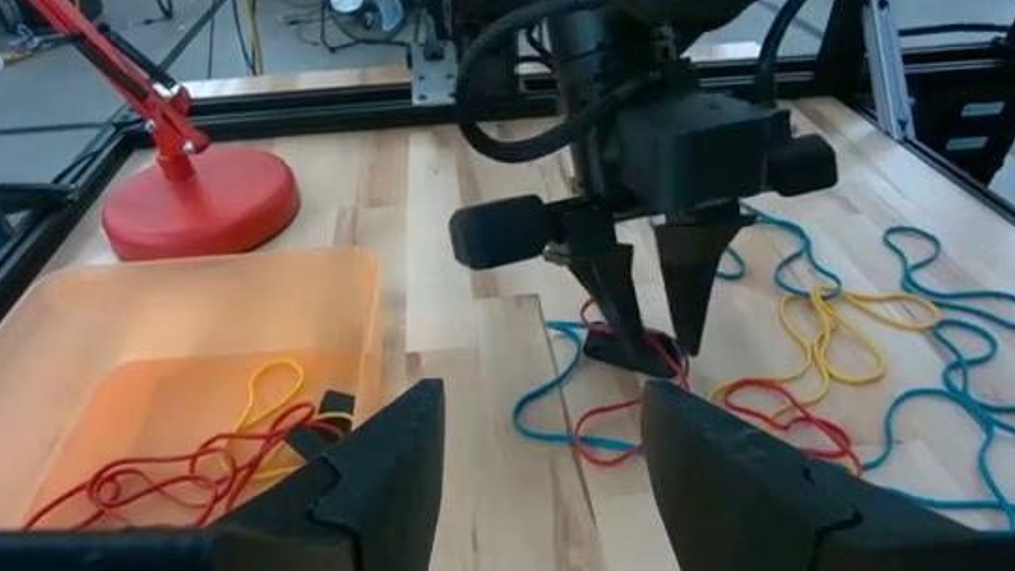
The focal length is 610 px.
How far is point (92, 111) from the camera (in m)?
2.841
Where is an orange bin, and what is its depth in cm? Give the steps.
Pixel: (103, 379)
Endpoints: (90, 265), (148, 453)
Size in pixels = √((148 − 90)² + (453 − 265)²) = 197 px
Actual size ≈ 11.1 cm
Depth = focal length × actual size ÷ size in pixels = 610 × 11.1 ÷ 197 = 34.4 cm
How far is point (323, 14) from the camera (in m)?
3.422
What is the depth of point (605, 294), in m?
0.298
